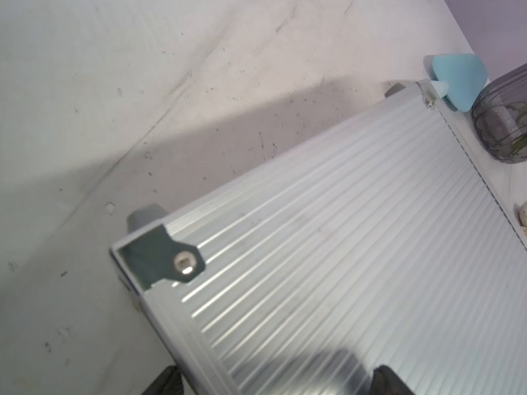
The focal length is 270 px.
### Is the silver aluminium case at x=361, y=261 on the gripper's line, within 3 cm?
(1) No
(2) Yes
1

### How far forward is the silver aluminium case at x=361, y=261, measured from the fingertips along where the gripper points?
(1) 5 cm
(2) 3 cm
2

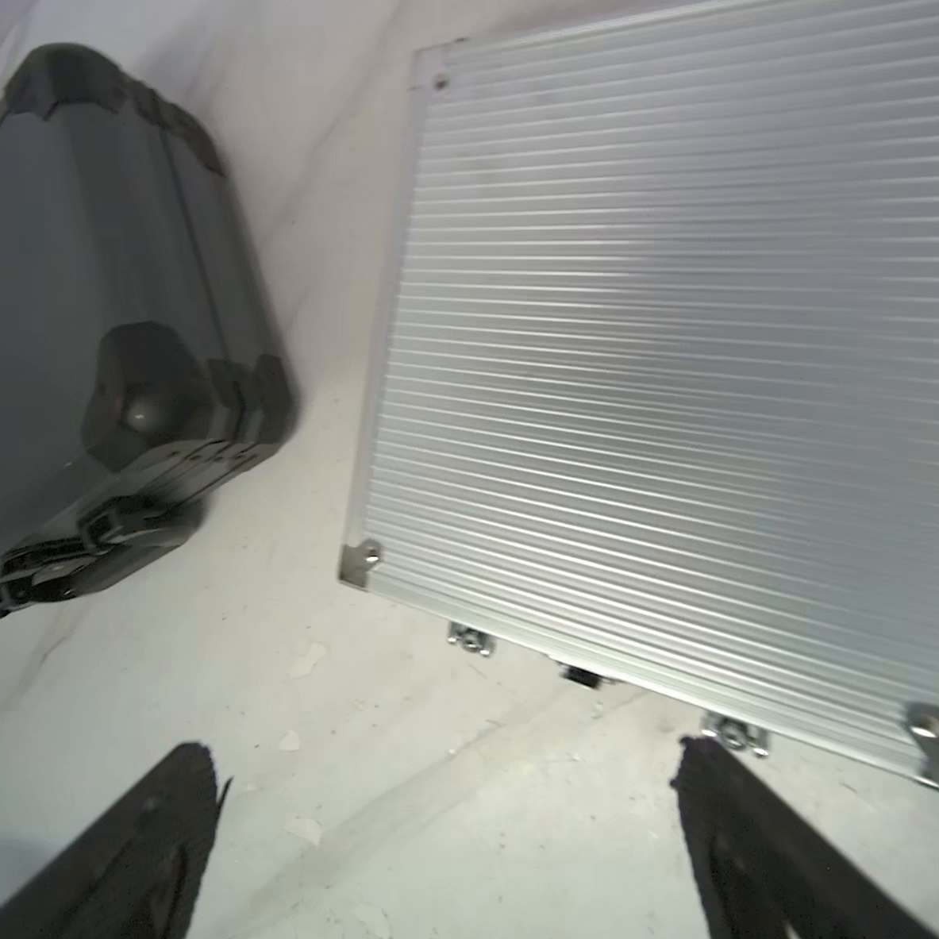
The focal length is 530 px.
### Is the silver case at x=721, y=372 on the gripper's line, within 5 cm?
(1) No
(2) Yes
1

### How far forward is the silver case at x=721, y=372, measured from the fingertips along where the gripper points?
(1) 10 cm
(2) 17 cm
(3) 28 cm
1

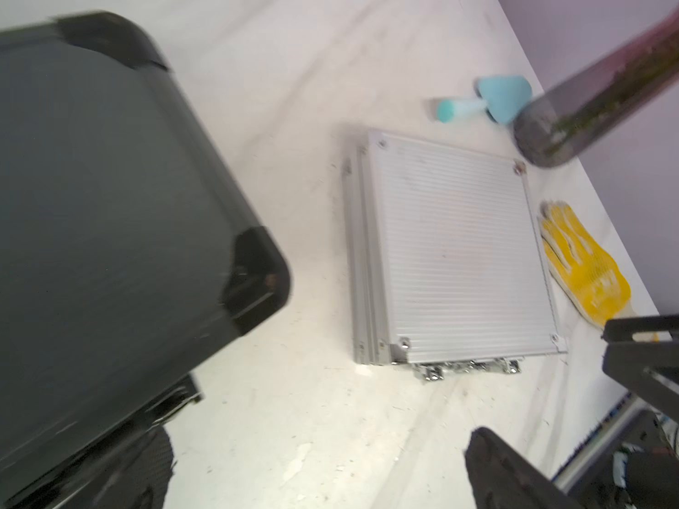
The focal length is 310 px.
### How far forward is the dark case at x=35, y=214, measured from the fingertips along where the gripper points?
(1) 6 cm
(2) 4 cm
(3) 9 cm
(4) 3 cm
3

